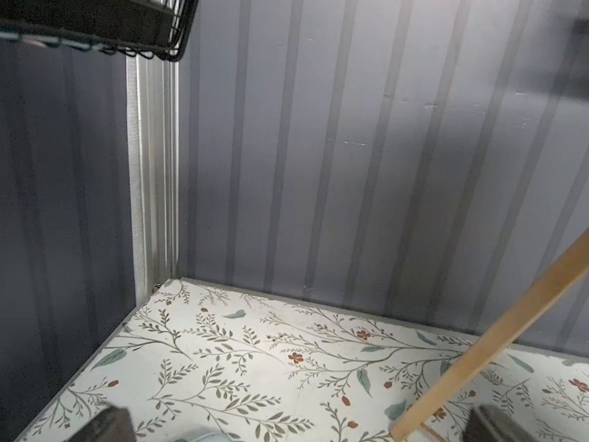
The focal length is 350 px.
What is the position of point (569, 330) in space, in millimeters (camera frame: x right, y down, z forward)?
(358, 134, 457)

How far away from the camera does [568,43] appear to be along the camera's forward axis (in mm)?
353

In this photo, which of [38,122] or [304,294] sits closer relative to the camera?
[38,122]

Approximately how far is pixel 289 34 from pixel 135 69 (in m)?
0.17

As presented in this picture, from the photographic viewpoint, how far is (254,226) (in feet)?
1.55

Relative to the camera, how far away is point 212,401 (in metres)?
0.30

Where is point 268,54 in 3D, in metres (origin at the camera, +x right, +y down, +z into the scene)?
(-0.029, -0.173, 0.395)

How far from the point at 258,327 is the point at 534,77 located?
1.254 feet

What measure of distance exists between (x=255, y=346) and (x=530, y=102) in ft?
1.24

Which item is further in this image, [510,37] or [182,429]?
[510,37]

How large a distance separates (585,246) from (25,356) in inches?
16.27

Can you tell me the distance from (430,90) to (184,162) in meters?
0.30

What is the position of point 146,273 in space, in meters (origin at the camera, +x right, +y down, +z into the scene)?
(-0.192, 0.064, 0.458)

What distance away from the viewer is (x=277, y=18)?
0.38m

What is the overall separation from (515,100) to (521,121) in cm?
2.2

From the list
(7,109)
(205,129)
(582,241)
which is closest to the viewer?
(582,241)

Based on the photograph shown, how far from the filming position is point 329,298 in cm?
48.8

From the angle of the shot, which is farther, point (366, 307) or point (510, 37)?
point (366, 307)

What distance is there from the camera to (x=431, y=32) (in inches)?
14.42

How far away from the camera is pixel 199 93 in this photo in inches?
16.66

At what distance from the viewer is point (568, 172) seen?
39.5 cm

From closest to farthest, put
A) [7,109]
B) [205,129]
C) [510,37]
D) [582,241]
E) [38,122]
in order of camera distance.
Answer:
1. [582,241]
2. [7,109]
3. [38,122]
4. [510,37]
5. [205,129]

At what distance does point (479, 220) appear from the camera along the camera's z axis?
1.399ft
